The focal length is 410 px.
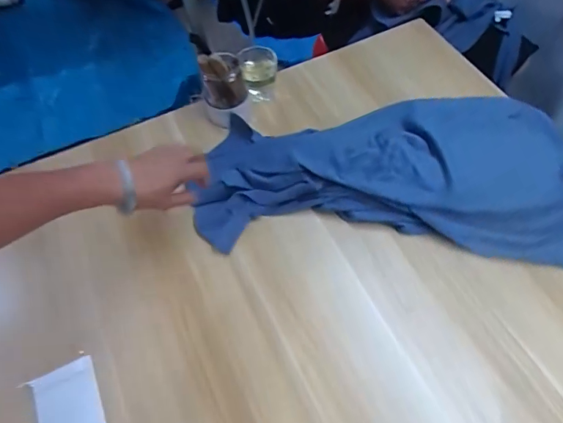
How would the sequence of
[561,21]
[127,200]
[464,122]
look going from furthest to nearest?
[561,21], [464,122], [127,200]

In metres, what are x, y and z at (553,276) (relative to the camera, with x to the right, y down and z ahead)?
(0.395, 0.094, 0.573)

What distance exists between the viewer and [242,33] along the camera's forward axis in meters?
2.146

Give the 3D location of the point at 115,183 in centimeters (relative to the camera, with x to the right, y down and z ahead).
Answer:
(-18.4, -3.1, 47.9)

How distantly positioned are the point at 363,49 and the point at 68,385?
0.782m

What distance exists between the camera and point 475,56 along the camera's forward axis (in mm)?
1096

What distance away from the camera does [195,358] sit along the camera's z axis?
0.610 m

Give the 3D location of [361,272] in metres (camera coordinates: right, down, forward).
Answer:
(0.122, 0.092, 0.625)

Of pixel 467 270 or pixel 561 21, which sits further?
pixel 561 21

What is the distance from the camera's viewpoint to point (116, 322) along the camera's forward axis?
1.947ft

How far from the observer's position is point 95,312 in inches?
23.19

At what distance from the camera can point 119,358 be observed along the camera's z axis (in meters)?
0.600

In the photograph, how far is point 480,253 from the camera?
60.0 centimetres

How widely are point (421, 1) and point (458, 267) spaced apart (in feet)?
2.193

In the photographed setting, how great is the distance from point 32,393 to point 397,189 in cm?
56.2

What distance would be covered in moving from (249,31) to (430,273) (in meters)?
1.725

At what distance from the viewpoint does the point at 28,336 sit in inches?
22.49

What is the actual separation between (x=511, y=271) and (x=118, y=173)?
54.9 centimetres

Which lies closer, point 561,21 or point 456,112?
point 456,112

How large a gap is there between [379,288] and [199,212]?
0.308 m

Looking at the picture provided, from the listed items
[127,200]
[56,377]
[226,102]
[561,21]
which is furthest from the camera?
[561,21]

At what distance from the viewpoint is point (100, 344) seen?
1.948 feet
